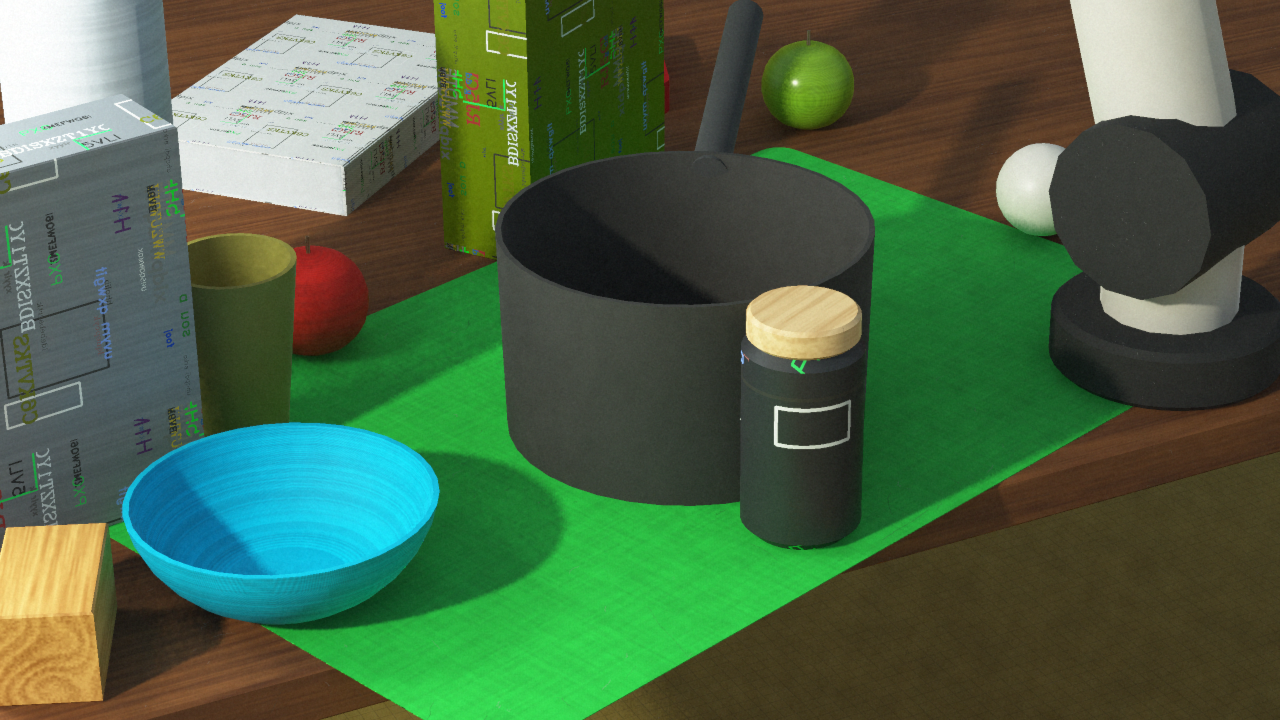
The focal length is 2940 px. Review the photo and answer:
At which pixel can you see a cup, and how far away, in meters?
[243,328], 1.526 meters

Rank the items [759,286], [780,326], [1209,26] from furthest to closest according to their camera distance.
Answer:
1. [759,286]
2. [1209,26]
3. [780,326]

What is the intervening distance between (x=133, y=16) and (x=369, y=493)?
27.7cm

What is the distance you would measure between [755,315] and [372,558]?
223mm

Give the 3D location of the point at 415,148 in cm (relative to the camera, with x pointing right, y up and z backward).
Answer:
(-14.7, 13.8, -192.0)

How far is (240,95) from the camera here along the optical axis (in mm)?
1935

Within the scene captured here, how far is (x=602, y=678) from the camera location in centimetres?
136.8

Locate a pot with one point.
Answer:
[661,242]

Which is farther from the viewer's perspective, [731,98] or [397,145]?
[397,145]

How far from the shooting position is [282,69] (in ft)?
6.483

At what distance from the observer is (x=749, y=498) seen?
1468mm

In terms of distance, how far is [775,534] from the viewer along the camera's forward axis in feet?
4.803

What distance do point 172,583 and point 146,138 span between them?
0.219 metres

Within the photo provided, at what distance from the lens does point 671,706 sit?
8.139 feet

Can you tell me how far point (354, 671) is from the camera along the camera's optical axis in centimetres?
137.6

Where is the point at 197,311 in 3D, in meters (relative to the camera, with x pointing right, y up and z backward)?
(-0.229, 0.025, -1.523)

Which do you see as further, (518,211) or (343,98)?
(343,98)

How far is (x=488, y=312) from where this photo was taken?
1.717 m

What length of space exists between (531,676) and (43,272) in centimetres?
30.8
